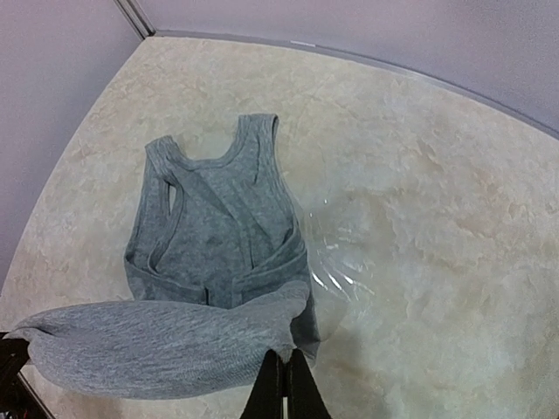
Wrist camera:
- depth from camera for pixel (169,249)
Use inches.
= 13.6
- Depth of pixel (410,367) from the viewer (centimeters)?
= 25.3
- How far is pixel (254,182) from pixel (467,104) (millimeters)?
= 309
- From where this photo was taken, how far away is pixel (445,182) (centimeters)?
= 31.0
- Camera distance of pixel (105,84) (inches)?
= 21.0
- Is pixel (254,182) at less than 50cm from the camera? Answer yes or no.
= yes
